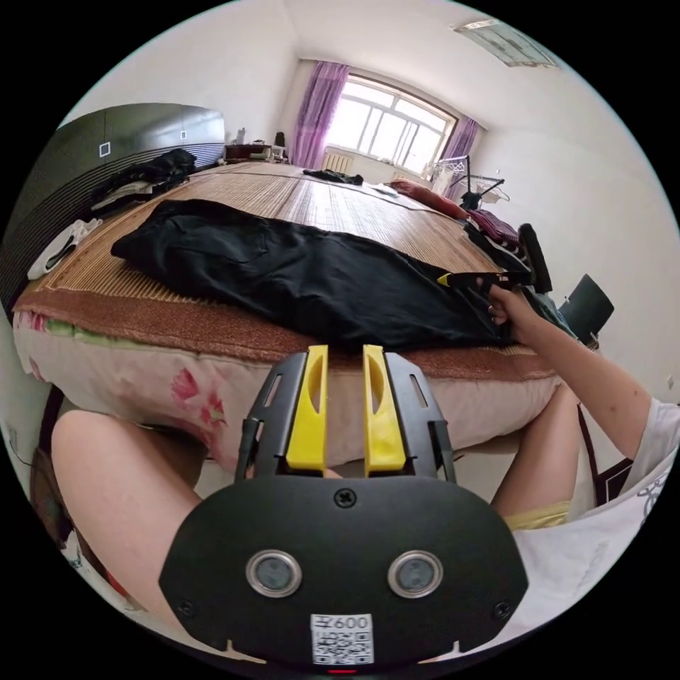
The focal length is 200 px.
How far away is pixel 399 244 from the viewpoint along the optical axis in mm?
733

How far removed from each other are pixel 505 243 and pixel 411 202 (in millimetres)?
1165

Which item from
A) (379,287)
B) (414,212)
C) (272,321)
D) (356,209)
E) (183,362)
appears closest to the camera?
(183,362)

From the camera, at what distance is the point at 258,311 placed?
12.09 inches

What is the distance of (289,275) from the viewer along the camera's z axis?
38.2 cm

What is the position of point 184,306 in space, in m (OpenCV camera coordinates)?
(-0.281, -0.070, 0.283)

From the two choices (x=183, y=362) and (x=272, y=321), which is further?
(x=272, y=321)

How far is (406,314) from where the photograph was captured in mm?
411

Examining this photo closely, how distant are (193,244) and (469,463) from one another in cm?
169.8

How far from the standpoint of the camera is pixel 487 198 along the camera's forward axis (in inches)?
117.92

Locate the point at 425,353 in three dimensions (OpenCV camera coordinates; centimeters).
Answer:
(16.2, 1.4, 37.4)

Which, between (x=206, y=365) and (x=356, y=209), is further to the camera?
(x=356, y=209)

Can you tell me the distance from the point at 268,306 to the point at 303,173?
79.02 inches

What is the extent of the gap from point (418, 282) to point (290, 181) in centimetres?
129.4

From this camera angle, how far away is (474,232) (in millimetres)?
1134

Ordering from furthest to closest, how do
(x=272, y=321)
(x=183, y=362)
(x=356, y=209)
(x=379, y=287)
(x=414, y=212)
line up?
(x=414, y=212), (x=356, y=209), (x=379, y=287), (x=272, y=321), (x=183, y=362)

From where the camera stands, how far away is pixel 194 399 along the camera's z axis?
25.3 centimetres

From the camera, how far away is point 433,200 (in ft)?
6.187

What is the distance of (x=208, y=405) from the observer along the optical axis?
0.845ft

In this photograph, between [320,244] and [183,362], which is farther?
[320,244]

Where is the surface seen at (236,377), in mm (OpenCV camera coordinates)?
(-152, 45, 258)

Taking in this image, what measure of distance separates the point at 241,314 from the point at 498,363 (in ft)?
1.962

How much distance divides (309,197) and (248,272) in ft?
2.862
